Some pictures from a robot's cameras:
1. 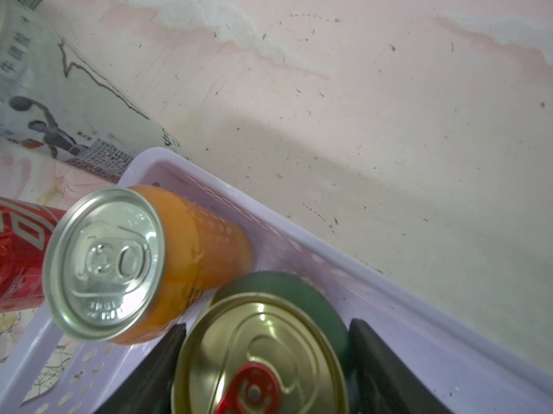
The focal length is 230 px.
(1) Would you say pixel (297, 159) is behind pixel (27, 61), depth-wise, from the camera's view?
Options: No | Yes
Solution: Yes
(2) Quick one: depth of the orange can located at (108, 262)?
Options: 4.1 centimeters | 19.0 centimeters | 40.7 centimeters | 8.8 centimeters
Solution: 8.8 centimeters
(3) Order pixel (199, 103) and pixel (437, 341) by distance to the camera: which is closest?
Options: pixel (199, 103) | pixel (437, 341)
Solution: pixel (437, 341)
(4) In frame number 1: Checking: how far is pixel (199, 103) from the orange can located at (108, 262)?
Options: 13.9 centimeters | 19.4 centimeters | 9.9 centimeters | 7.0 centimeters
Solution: 19.4 centimeters
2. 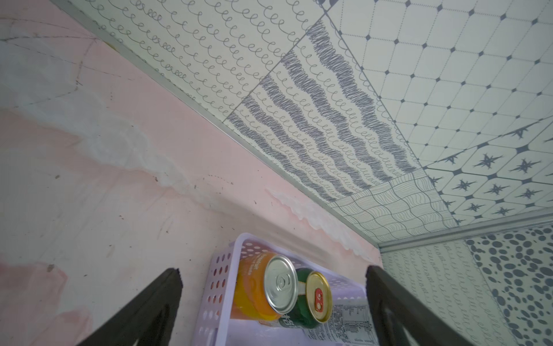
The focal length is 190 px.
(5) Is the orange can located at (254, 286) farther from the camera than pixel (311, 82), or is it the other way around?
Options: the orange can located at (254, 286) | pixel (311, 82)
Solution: pixel (311, 82)
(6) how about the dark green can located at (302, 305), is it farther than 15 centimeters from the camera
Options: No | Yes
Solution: Yes
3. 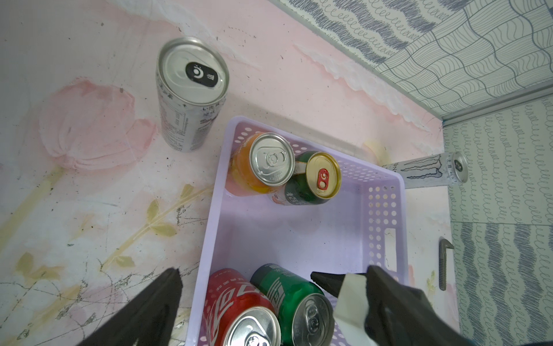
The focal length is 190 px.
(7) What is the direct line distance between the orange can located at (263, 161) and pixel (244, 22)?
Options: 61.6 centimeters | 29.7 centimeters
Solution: 29.7 centimeters
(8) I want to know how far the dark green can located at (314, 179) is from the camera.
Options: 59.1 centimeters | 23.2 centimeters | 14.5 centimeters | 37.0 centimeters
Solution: 23.2 centimeters
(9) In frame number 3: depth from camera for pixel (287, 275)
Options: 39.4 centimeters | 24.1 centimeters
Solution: 24.1 centimeters
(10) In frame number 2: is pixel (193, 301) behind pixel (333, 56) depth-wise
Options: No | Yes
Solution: No
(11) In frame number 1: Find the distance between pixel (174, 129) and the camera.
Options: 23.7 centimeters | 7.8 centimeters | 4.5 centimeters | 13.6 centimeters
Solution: 23.7 centimeters
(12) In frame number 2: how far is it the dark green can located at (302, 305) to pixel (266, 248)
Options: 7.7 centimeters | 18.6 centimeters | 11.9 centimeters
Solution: 7.7 centimeters
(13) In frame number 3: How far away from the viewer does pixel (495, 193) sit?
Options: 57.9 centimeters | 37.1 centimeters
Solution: 57.9 centimeters
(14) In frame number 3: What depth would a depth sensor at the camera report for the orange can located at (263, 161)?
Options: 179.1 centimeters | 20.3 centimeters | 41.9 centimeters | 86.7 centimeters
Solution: 20.3 centimeters
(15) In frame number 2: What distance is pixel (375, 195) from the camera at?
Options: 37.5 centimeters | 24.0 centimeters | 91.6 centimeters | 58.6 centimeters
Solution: 58.6 centimeters
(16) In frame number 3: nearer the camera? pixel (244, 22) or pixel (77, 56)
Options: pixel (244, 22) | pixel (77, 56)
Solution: pixel (77, 56)
